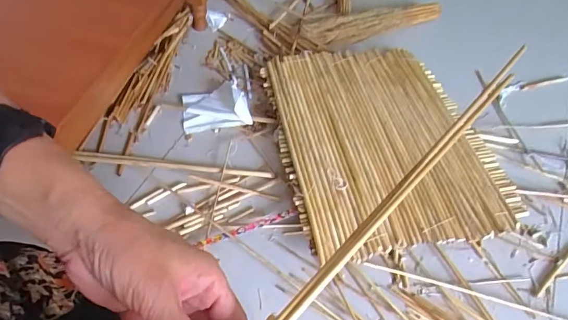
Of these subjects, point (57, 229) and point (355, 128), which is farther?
point (355, 128)

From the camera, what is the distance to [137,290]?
9.49 inches

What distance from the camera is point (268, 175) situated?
0.824 metres

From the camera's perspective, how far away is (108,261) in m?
0.244

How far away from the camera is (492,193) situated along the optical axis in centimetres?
80.4

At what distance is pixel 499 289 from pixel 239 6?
861mm

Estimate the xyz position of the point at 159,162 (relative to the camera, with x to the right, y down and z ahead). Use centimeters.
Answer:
(-24.3, 0.6, 80.6)

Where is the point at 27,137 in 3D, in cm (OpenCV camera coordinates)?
(-16.7, -1.4, 26.8)

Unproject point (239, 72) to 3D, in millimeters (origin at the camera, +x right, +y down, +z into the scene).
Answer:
(-103, -202, 956)

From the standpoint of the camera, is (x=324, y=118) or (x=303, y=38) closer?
(x=324, y=118)

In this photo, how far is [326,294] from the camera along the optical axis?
0.714 m

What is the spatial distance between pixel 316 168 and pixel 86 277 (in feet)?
1.868

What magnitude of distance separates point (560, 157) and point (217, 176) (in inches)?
29.29

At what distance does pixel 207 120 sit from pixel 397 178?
1.329 feet

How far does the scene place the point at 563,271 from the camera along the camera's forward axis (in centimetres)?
76.5

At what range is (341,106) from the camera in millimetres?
891

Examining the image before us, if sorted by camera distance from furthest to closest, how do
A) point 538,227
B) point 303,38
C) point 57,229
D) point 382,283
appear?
point 303,38 > point 538,227 > point 382,283 > point 57,229

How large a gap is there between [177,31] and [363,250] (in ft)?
2.101

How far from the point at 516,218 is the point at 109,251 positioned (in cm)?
77.5

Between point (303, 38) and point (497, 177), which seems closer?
point (497, 177)

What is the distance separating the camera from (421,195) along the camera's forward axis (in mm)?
770

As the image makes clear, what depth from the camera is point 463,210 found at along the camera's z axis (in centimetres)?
77.0

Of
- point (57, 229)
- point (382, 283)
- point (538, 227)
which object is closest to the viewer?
point (57, 229)
